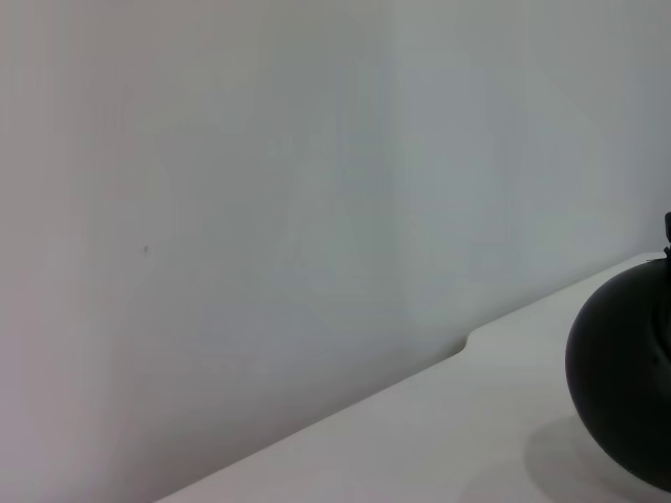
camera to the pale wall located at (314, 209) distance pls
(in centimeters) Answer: Roughly 49.3cm from the viewpoint.
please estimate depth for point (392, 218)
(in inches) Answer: It's 21.7in away.
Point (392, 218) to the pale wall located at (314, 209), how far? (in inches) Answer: ~3.5in
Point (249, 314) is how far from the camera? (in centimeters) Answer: Around 47.2cm.
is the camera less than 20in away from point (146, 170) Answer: Yes
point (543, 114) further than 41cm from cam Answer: Yes
